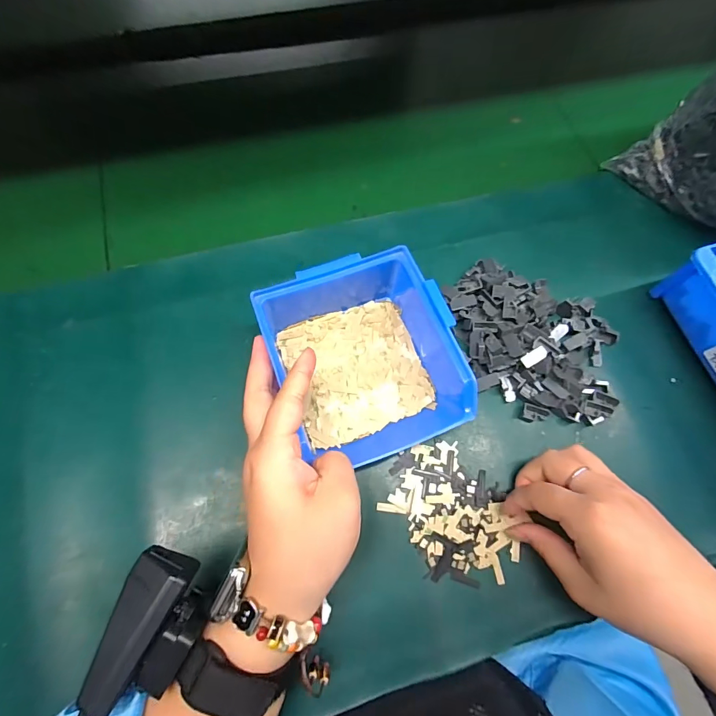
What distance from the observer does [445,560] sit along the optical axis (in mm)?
284

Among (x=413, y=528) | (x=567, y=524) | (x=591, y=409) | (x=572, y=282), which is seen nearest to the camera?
(x=567, y=524)

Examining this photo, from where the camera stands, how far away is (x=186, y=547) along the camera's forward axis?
280mm

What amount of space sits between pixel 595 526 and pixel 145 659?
248 millimetres

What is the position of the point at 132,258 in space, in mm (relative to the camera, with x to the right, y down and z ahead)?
(-208, -92, 371)

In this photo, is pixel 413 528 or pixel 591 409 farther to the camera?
pixel 591 409

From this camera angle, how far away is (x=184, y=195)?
15.38 inches

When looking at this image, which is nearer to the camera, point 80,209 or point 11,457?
point 11,457

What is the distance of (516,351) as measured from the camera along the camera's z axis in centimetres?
32.2

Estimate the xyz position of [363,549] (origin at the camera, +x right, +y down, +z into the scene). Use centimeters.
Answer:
(0.4, 13.5, 28.5)

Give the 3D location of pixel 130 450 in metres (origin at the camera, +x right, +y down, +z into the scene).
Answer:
(-0.176, 0.072, 0.312)

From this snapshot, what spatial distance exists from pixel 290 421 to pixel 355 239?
0.721ft

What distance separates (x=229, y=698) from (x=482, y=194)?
428mm

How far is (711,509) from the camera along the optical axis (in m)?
0.318

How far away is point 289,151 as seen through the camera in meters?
0.449

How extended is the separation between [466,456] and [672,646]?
15.0cm

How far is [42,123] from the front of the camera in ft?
1.980

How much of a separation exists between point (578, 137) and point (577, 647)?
52.1cm

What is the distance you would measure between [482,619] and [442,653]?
0.035 meters

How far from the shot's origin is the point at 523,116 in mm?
459

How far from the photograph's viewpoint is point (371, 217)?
0.391m

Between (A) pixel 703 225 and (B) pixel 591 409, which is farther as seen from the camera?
(A) pixel 703 225

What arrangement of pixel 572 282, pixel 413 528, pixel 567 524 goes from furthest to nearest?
pixel 572 282
pixel 413 528
pixel 567 524
